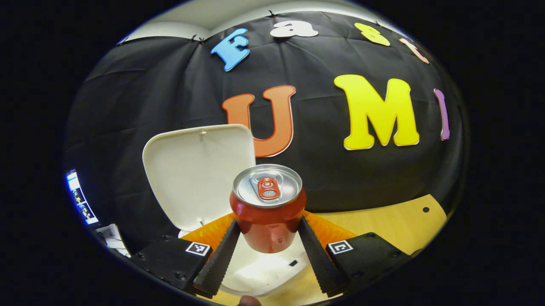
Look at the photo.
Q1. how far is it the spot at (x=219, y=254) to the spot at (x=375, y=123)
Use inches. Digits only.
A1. 20.0

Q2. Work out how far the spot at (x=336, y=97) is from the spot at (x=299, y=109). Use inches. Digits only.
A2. 5.4

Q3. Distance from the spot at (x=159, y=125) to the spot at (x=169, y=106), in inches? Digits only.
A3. 4.7

